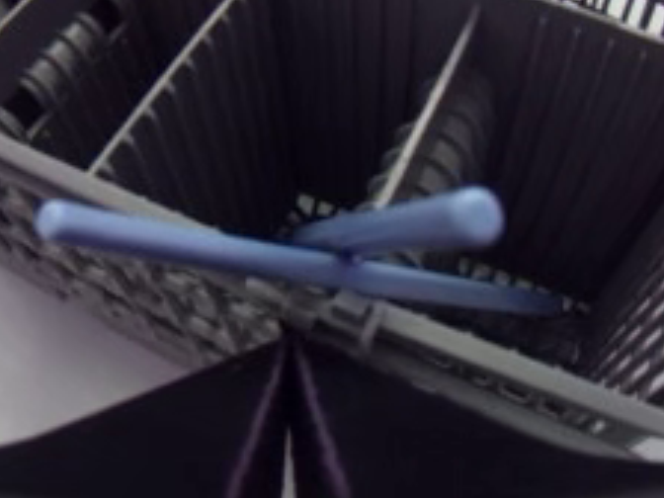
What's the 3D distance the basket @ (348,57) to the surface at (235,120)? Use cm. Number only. 3.4
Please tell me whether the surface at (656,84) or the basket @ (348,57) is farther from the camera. basket @ (348,57)
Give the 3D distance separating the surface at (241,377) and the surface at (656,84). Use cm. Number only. 11.4
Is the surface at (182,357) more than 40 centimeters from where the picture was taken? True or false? false
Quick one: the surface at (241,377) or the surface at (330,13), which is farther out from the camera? surface at (330,13)
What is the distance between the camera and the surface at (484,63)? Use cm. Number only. 15.6
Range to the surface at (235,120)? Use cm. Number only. 17.3
